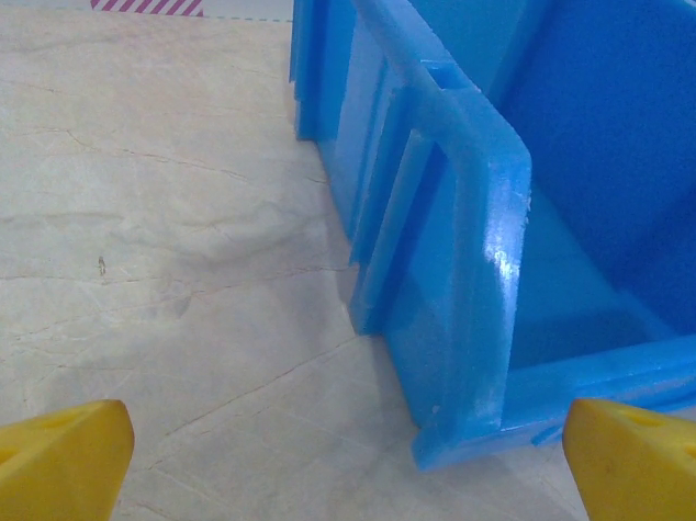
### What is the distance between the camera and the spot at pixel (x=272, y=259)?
Depth: 20.1 centimeters.

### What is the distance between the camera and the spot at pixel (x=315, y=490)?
Depth: 14.1 centimeters.

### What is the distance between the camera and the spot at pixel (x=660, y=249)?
Depth: 19.5 centimeters.

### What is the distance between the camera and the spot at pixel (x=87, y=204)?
Depth: 20.4 centimeters.

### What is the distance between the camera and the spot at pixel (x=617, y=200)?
Depth: 21.3 centimeters.

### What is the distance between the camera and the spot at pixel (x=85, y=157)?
Depth: 22.5 centimeters.

